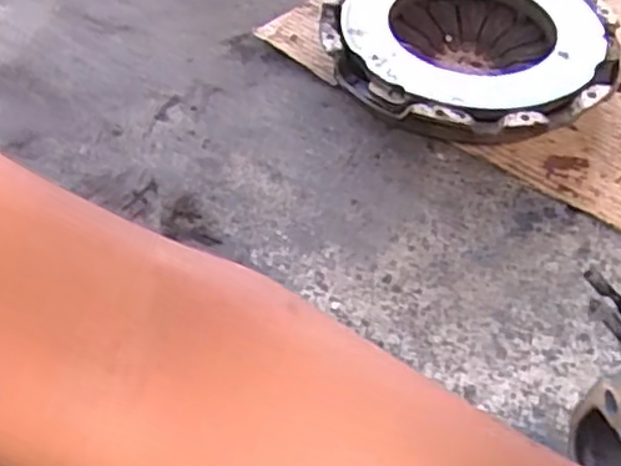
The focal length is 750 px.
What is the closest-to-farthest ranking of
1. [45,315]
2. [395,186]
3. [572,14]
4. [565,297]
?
[45,315] < [565,297] < [395,186] < [572,14]

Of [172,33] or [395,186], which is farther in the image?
[172,33]

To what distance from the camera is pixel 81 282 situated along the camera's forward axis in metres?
0.225

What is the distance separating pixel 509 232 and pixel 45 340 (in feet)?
1.719

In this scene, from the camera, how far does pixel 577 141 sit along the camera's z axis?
2.461ft

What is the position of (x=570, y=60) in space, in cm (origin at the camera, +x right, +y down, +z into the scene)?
(26.1, -17.3, 74.1)

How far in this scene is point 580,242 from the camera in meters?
0.667

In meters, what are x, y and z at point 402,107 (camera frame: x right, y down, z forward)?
(0.087, -0.119, 0.707)

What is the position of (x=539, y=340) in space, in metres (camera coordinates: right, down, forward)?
(0.185, 0.087, 0.604)

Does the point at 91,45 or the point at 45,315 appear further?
the point at 91,45

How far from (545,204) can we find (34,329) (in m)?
0.564

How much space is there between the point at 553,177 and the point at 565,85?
0.311ft

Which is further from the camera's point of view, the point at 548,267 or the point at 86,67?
the point at 86,67

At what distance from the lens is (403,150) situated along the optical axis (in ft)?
2.501

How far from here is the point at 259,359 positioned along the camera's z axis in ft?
0.775

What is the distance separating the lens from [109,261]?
0.233 metres

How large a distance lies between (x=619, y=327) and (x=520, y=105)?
1.315 feet

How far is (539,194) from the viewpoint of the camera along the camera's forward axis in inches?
27.59

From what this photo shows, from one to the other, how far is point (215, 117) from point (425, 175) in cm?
22.8

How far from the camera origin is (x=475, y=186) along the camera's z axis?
711 mm

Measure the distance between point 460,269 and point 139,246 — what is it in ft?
1.444

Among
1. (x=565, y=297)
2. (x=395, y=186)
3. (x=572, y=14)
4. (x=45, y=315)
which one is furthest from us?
(x=572, y=14)

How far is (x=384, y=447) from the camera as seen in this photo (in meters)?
0.239
